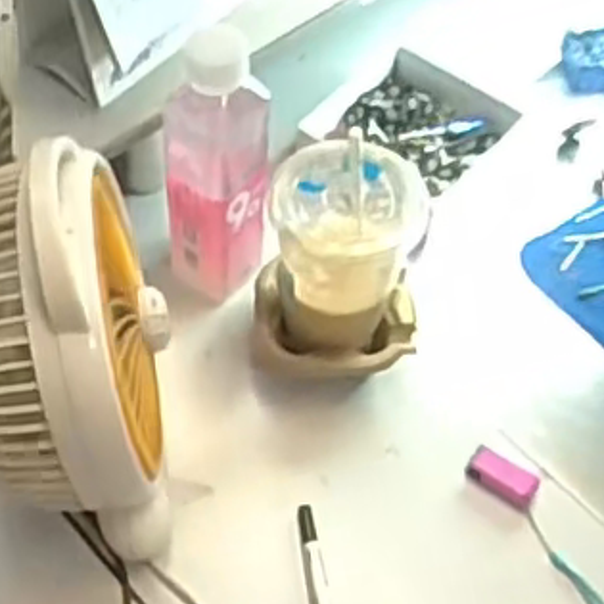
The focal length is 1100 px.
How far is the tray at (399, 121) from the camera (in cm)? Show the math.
Endpoints: (297, 139), (519, 112)
True size ≈ 17.8 cm
Size in the image = √((519 − 297)² + (139 − 112)²) = 224 px
Distance = focal length × true size ÷ size in the image = 1100 × 17.8 ÷ 224 = 87.4 cm
